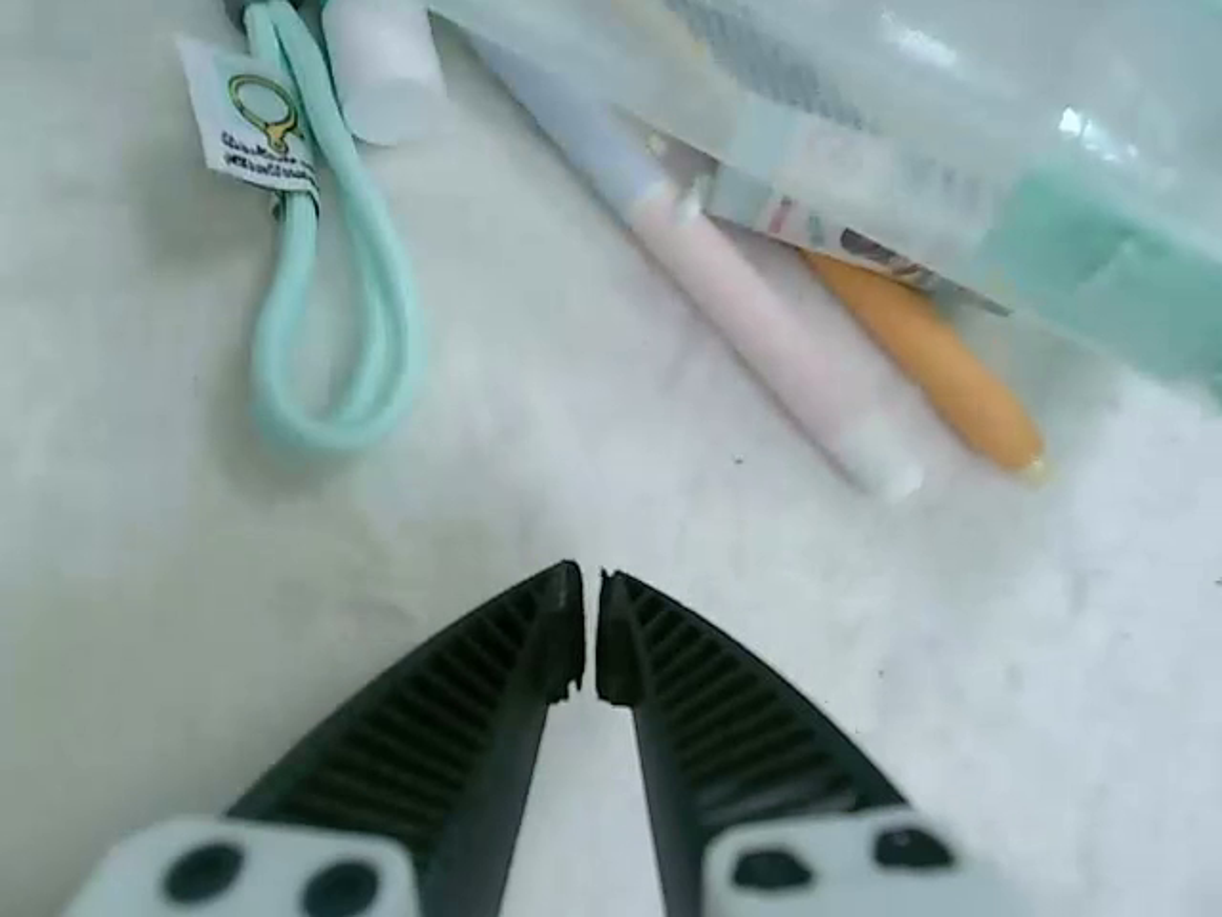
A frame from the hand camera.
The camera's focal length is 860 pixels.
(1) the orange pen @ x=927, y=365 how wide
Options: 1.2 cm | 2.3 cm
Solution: 1.2 cm
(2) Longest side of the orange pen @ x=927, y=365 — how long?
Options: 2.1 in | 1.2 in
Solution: 2.1 in
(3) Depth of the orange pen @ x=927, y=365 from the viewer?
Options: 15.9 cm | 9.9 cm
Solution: 15.9 cm
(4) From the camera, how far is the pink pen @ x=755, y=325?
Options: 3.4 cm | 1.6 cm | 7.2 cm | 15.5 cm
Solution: 15.5 cm
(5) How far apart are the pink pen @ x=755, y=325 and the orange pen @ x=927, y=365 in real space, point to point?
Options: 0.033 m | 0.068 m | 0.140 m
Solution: 0.033 m
